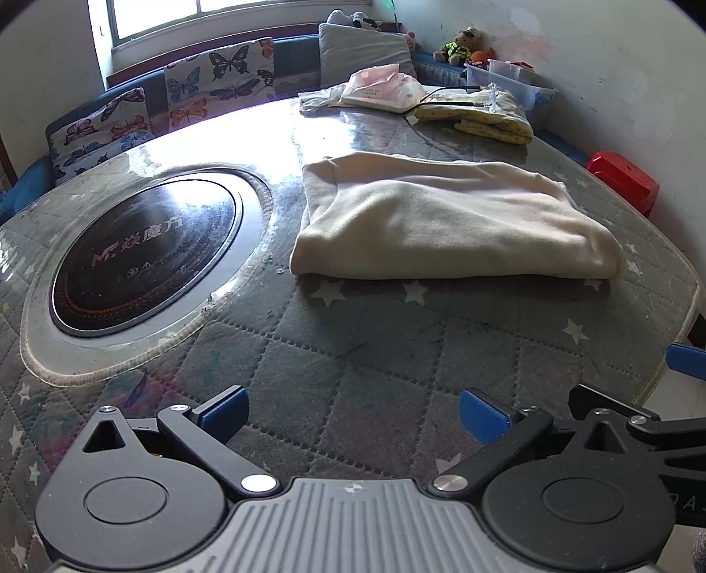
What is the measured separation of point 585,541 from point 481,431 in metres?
0.080

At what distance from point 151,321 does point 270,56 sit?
1833 mm

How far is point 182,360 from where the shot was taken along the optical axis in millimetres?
192

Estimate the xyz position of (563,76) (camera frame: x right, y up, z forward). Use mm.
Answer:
(1026, 1151, 1057)

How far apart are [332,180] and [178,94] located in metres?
1.670

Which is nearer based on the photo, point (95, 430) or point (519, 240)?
point (95, 430)

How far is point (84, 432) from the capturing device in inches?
2.70

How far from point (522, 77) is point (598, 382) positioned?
5.270 feet

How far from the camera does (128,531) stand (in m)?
0.038

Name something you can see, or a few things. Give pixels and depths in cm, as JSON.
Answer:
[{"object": "pink bag", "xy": [380, 84], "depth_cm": 44.6}, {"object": "round black induction cooker", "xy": [146, 260], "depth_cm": 25.9}, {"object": "grey quilted star-print table cover", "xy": [353, 344], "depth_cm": 20.1}, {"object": "folded yellow cloth", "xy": [486, 115], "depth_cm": 39.5}, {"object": "cream garment", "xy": [446, 221], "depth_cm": 23.3}]

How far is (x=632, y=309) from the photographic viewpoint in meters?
0.216

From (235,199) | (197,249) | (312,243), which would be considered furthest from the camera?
(235,199)

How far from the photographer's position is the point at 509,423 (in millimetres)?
94

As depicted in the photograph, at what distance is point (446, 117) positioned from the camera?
432 mm

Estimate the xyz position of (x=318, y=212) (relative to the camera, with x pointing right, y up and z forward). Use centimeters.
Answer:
(-2.8, 7.4, 24.3)

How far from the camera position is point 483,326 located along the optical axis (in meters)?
0.208

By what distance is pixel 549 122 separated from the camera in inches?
50.31
